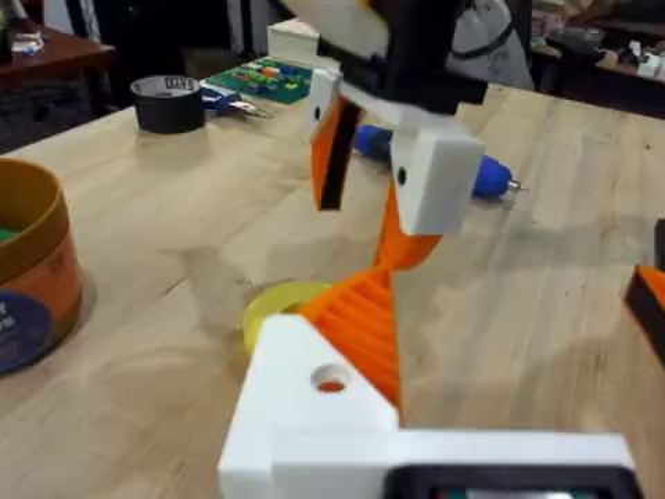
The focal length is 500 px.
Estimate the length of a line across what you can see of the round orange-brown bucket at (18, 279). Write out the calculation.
Physical size ≈ 14.7 cm
Edge pixels: (18, 161), (18, 368)
Size in the image = 368 − 161 = 207 px
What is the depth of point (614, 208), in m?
0.60
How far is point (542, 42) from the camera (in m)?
1.75
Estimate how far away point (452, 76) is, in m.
0.27
